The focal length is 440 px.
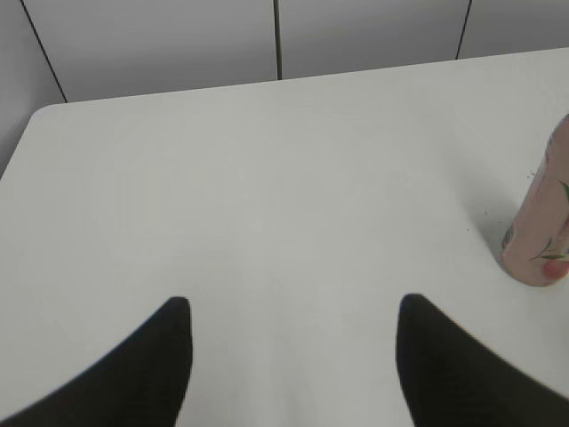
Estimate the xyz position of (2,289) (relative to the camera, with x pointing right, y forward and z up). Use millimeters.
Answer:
(-293, 458, -94)

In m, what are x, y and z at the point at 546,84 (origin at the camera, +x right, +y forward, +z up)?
(0.410, 0.692, 0.179)

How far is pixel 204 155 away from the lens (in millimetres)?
601

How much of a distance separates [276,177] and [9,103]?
421 millimetres

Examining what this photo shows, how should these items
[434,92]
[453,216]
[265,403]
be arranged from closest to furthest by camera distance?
[265,403], [453,216], [434,92]

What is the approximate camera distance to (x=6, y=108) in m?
0.648

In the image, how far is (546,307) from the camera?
0.412 metres

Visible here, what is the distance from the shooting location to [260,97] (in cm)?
70.2

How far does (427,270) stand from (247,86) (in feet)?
1.417

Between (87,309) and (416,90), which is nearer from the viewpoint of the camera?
(87,309)

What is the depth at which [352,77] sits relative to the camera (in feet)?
2.409

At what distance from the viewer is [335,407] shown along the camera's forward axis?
356 mm

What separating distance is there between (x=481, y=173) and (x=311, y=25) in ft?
1.253

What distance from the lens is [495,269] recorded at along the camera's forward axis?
445 mm

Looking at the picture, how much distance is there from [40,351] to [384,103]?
0.546 metres

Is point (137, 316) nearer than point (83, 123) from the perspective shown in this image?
Yes

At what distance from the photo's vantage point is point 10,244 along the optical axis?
503 millimetres

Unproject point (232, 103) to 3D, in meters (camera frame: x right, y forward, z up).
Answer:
(-0.082, 0.691, 0.150)

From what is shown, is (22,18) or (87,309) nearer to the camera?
(87,309)

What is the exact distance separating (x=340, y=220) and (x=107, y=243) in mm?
265

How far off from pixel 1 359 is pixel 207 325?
188mm

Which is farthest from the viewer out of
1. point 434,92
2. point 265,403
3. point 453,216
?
point 434,92

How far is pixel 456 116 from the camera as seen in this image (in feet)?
2.105
